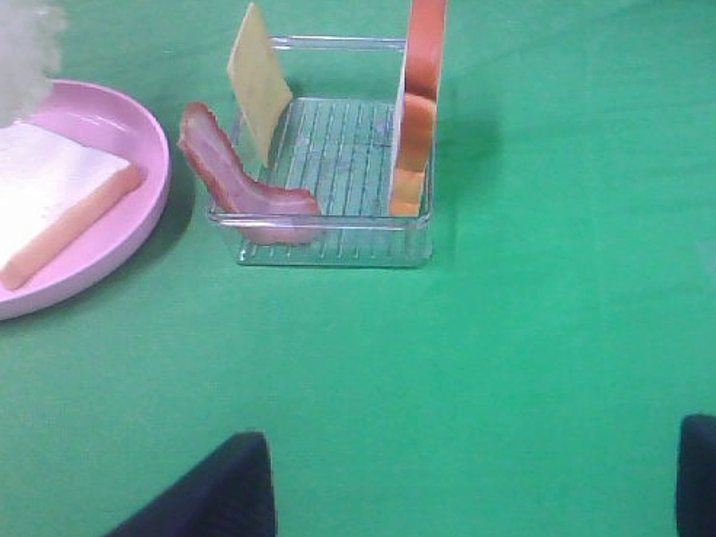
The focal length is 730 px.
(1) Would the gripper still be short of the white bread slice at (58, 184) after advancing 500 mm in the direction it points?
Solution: No
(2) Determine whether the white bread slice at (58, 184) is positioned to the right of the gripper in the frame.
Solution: No
